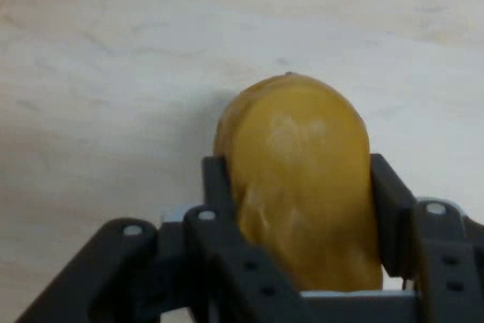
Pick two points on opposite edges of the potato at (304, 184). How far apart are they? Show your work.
True size ≈ 3.7 cm
Edges: (231, 191), (370, 178)
Size in the image = √((370 − 231)² + (191 − 178)²) = 140 px
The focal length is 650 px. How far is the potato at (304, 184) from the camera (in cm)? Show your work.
Depth = focal length × true size / size in the image = 650 × 3.7 / 140 = 17.2 cm
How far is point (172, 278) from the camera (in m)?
0.14
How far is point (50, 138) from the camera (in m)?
0.28
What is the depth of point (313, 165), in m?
0.17
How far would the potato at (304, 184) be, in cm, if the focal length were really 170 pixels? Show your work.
Depth = focal length × true size / size in the image = 170 × 3.7 / 140 = 4.5 cm
